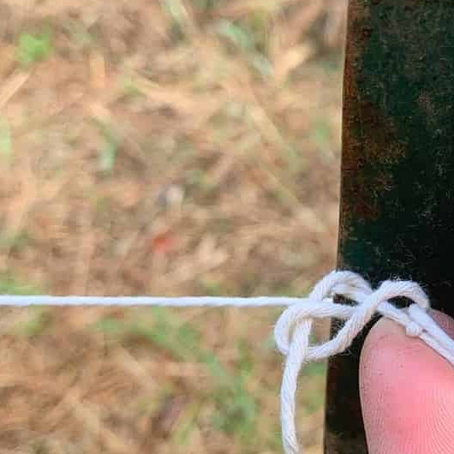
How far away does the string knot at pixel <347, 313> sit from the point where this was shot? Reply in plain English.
The z-distance from the camera to the string knot at pixel <347, 313> is 17.2 centimeters.
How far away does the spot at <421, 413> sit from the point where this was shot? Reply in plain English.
The z-distance from the camera to the spot at <421, 413> is 16.2 centimeters.
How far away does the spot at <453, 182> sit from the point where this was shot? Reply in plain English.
The z-distance from the camera to the spot at <453, 182> is 16.1 centimeters.
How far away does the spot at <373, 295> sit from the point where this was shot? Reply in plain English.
The z-distance from the camera to the spot at <373, 295> is 16.6 centimeters.
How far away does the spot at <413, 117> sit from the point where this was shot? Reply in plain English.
The z-distance from the camera to the spot at <413, 117> is 15.7 centimeters.
